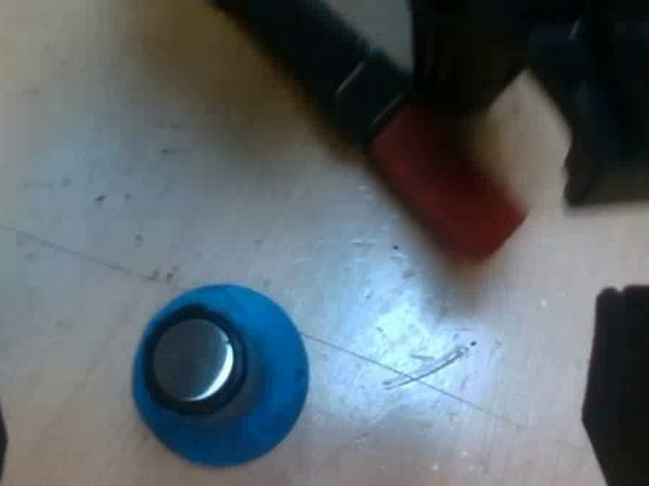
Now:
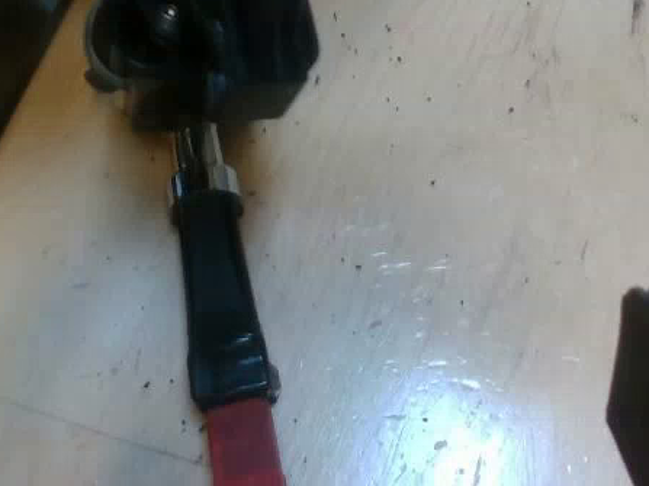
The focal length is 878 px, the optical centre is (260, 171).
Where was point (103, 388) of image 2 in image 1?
[54, 197]
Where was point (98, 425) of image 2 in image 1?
[47, 235]
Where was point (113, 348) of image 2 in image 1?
[67, 157]
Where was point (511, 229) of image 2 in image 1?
hidden
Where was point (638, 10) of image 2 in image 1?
out of view
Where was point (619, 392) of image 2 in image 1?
on the gripper
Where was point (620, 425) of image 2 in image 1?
on the gripper
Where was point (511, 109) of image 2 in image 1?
out of view
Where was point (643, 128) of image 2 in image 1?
out of view
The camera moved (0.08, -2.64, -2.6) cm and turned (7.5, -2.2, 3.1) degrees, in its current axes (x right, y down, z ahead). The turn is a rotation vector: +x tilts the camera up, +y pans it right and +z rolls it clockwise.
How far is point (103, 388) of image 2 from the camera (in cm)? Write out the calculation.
In image 1: (54, 197)
Lens distortion: small
With the camera's turn undone = (54, 197) rotated by (-7.5, 2.2, -3.1) degrees = (92, 323)
Shift in y = 323 - 388 = -65 px
Pixels from centre = 323 - 171 = 152 px
Depth = (focal length * move down - pixels from centre * move ahead) / shift = (878 * (-2.64) - 152 * (-2.6)) / (-65) = (-2317.92 - (-395.2)) / (-65) = -1922.72 / (-65) = 29.6 cm
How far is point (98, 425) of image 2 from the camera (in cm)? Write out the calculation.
In image 1: (47, 235)
Lens distortion: small
With the camera's turn undone = (47, 235) rotated by (-7.5, 2.2, -3.1) degrees = (86, 362)
Shift in y = 362 - 425 = -63 px
Pixels from centre = 362 - 171 = 191 px
Depth = (focal length * move down - pixels from centre * move ahead) / shift = (878 * (-2.64) - 191 * (-2.6)) / (-63) = (-2317.92 - (-496.6)) / (-63) = -1821.32 / (-63) = 28.9 cm
